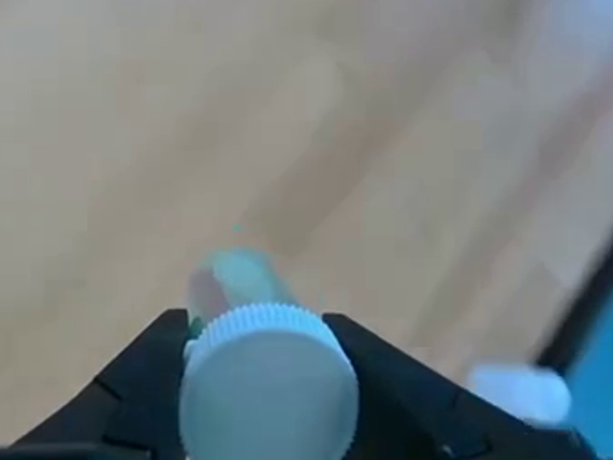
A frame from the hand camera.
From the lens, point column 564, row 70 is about 50.3 centimeters away.
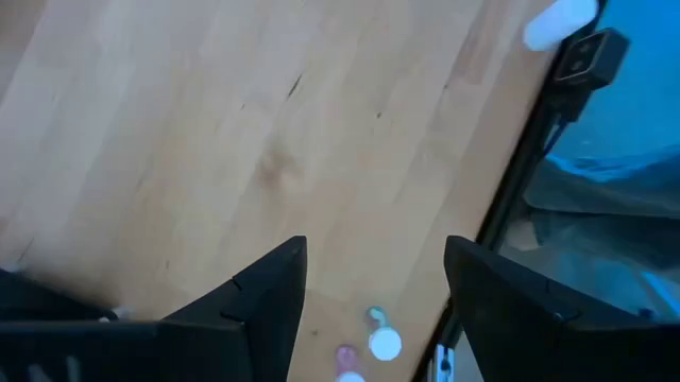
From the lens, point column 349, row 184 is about 34.8 centimeters away.
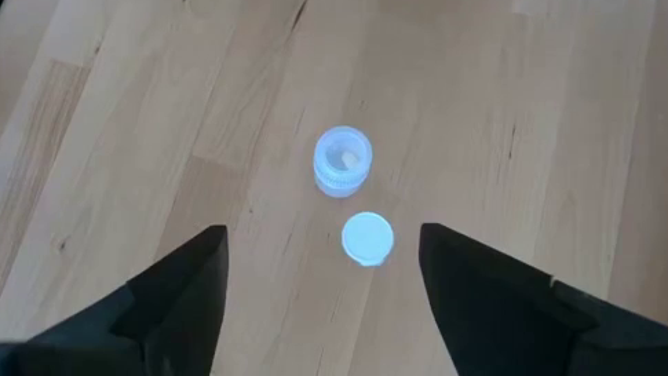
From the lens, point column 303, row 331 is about 28.5 centimeters away.
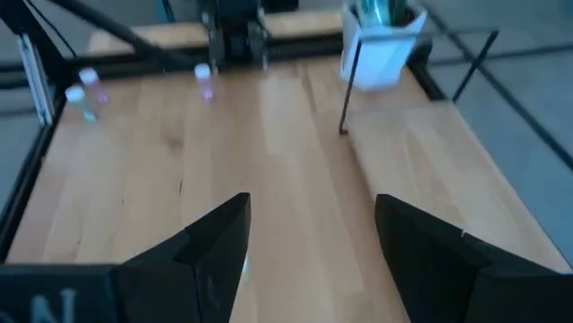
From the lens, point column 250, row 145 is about 50.8 centimeters away.
